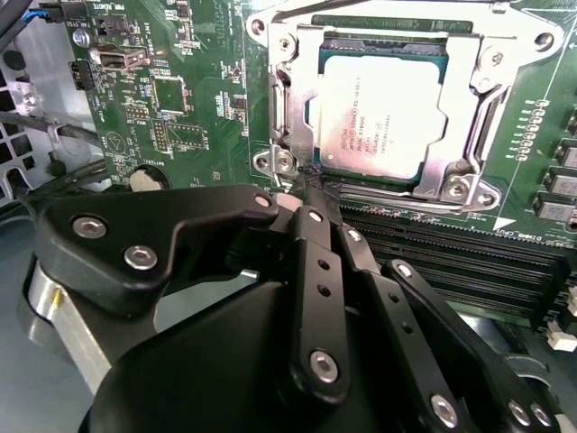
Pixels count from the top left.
Question: Guess how far the point at (535, 142) is from the lens. [cm] No need to be exact. Reply in plain English.
Answer: Its depth is about 12cm.

Question: I want to know how far the point at (318, 336) is from the camera. [cm] No need to be exact. Reply in plain English.
Answer: I'd say 7cm.

Question: Depth check: is the point at (237, 103) in front of the point at (61, 41) from the camera's point of view? Answer yes or no.
Answer: Yes.

Question: Find the difference in distance from the camera, the point at (352, 255) versus the point at (377, 309). [cm] No need to be exact. Reply in plain English.
Answer: Depth difference is 2cm.

Question: depth of the point at (389, 254)
[cm] No need to be exact. Reply in plain English.
Answer: 17cm, roughly.

Question: Distance between the point at (318, 336) and the point at (237, 103) please
[cm] No need to be exact. Reply in plain English.
Answer: Looks like 11cm.

Question: I'd like to know the distance between the point at (352, 255) and the point at (389, 254). [cm] No need to be exact. Reply in plain English.
Answer: Roughly 6cm in a straight line.

